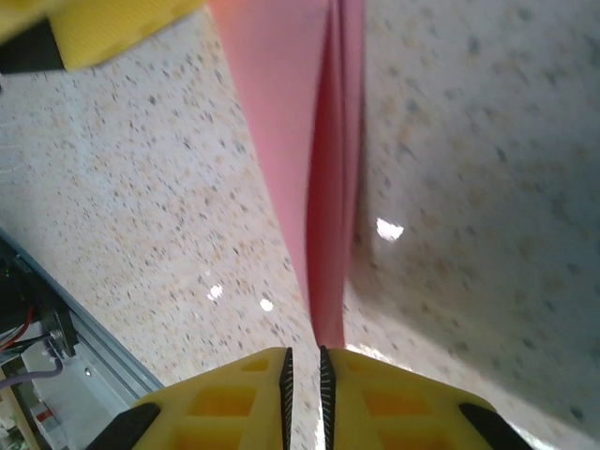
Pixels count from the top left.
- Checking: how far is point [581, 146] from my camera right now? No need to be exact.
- 6 cm
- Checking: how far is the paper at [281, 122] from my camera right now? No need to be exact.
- 10 cm
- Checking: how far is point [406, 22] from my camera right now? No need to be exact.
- 7 cm
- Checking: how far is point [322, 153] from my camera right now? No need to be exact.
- 10 cm
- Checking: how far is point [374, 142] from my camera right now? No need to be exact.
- 9 cm
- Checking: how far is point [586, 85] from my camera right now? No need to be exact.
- 6 cm
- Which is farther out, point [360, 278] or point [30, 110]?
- Point [30, 110]
